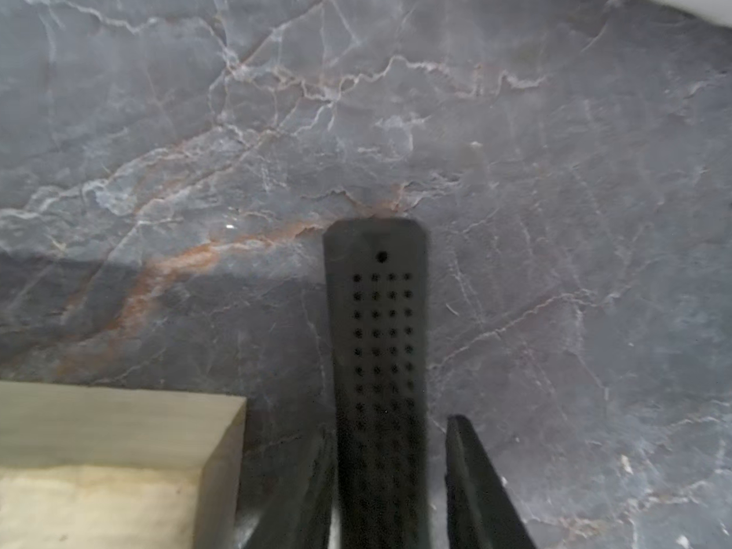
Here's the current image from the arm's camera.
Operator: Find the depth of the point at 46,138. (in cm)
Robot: about 10.4 cm
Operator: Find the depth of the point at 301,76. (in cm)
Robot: about 10.9 cm
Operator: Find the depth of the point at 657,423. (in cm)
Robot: about 12.3 cm
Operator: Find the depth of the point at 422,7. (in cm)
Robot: about 11.2 cm
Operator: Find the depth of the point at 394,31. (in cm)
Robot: about 11.1 cm
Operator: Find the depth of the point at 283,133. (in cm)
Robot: about 11.0 cm
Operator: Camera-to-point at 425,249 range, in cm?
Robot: about 11.2 cm
